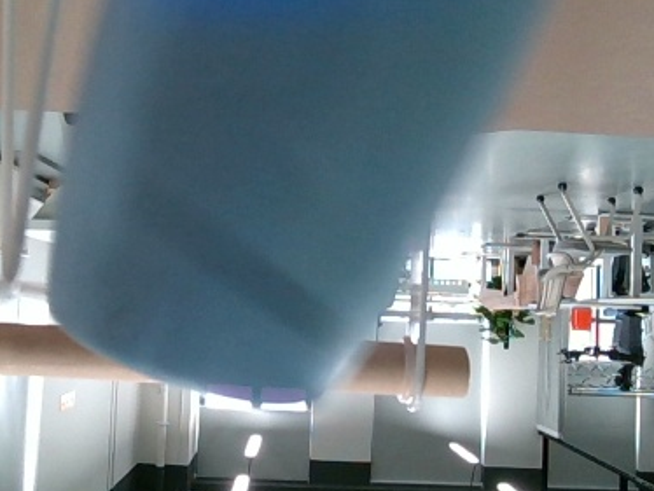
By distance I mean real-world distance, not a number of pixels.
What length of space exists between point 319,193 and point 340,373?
34 mm

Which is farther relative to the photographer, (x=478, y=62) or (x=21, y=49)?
(x=21, y=49)

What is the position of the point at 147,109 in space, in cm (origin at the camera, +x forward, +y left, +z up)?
(10.9, 2.9, 2.2)

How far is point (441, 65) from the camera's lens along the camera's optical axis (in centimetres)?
11.5

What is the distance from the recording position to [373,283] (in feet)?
0.403

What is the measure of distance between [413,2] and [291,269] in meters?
0.047

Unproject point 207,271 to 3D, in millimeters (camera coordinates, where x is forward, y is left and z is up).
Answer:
(111, 20, -4)

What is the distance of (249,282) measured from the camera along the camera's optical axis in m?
0.112

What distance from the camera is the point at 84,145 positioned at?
0.115m

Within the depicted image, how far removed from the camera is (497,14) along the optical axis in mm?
117

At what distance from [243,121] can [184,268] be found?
0.026 m

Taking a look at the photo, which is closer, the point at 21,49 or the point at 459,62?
the point at 459,62

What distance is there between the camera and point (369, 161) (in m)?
0.115

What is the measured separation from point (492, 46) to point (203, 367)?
0.073 meters

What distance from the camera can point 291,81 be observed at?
108 millimetres

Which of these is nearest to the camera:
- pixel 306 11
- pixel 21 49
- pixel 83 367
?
pixel 306 11

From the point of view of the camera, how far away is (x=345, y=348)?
0.405 ft

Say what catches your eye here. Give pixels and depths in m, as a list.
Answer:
- light-blue cup (291,109): 0.109 m
